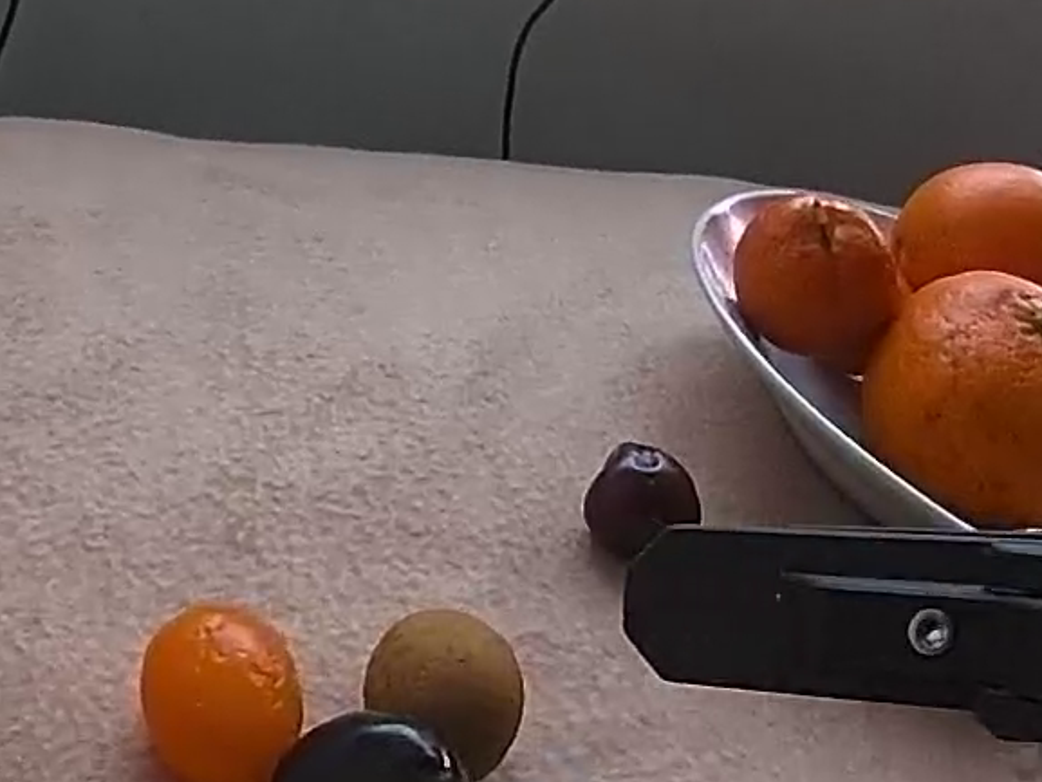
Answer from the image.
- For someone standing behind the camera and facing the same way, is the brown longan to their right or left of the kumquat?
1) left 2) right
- 2) right
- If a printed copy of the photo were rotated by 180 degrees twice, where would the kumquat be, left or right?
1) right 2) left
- 2) left
